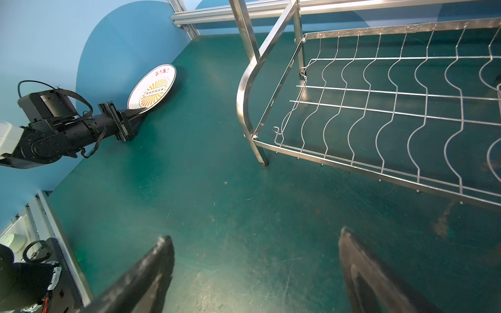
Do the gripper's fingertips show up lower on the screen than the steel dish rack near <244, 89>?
Yes
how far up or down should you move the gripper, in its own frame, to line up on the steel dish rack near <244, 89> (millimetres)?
Up 45 millimetres
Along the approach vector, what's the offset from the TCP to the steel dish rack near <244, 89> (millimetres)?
167 millimetres
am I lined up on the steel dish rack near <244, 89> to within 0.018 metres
No
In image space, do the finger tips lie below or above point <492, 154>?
Below
